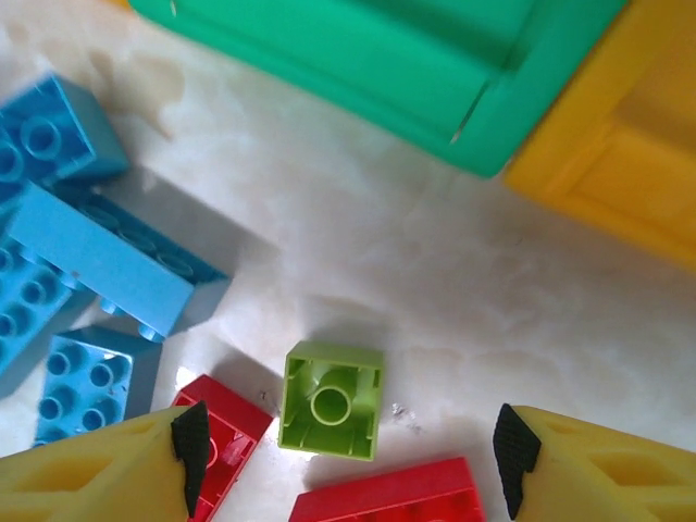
whether the spot at (x=591, y=52) is farther from the viewer than the spot at (x=660, y=342)
Answer:
Nope.
How far off is the lime green brick @ (x=332, y=399) from whoever took this picture in centimetres?
Answer:
14.9
In this image, which is closer: the spot at (x=173, y=447) or the spot at (x=667, y=345)?
Answer:
spot at (x=173, y=447)
What's the depth of the spot at (x=649, y=305) in this frame in centimetres?
Answer:
14.8
